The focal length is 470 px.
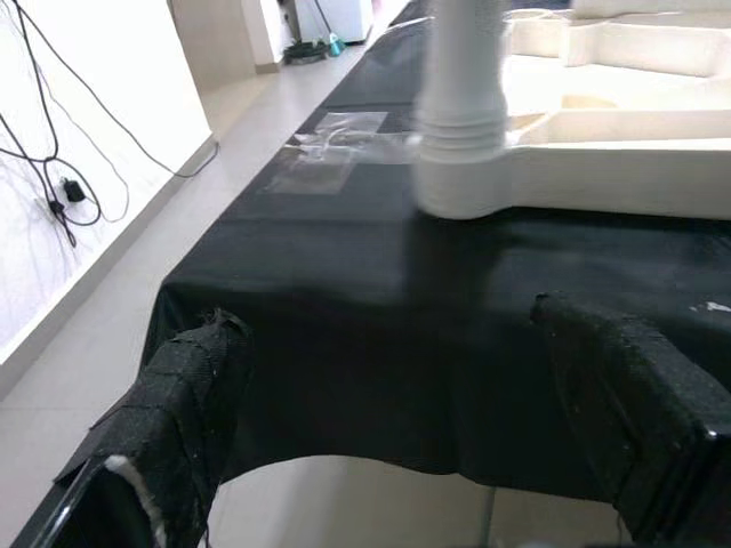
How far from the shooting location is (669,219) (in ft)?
0.824

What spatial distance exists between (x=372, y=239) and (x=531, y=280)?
0.092 meters

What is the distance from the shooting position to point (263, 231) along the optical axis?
0.287 metres

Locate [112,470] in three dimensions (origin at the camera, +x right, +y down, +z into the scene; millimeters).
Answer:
(-32, 23, 57)

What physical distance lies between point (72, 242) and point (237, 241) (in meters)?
1.260

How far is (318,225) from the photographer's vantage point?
28.8 centimetres

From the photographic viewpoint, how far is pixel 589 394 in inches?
3.20

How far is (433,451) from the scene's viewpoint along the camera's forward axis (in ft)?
0.831

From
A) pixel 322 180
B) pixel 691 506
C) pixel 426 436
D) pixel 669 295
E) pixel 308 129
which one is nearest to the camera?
pixel 691 506

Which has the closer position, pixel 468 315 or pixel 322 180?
pixel 468 315

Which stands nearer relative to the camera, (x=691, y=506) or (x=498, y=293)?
(x=691, y=506)

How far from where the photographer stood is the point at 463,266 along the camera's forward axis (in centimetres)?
23.9

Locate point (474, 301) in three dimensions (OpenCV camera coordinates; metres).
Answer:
(0.048, 0.010, 0.219)

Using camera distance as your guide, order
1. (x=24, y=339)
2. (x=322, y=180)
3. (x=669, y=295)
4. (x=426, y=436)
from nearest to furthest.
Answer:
1. (x=669, y=295)
2. (x=426, y=436)
3. (x=322, y=180)
4. (x=24, y=339)

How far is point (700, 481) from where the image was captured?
60 millimetres

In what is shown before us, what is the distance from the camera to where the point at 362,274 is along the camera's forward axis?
0.245m

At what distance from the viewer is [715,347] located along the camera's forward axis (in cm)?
18.8

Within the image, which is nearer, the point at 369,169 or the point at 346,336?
the point at 346,336

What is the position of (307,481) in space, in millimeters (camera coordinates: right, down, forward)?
(-117, 368, 853)

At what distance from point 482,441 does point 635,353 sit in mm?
179

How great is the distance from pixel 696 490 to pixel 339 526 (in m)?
0.832

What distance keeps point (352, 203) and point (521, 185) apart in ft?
0.348

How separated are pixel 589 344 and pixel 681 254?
0.185 m
